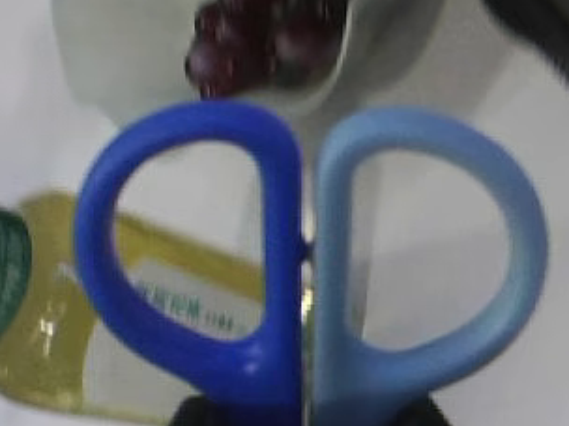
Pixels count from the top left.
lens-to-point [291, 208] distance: 4.0 inches
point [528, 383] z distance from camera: 12.1 inches
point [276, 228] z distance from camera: 4.0 inches
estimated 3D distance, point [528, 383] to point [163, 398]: 4.8 inches
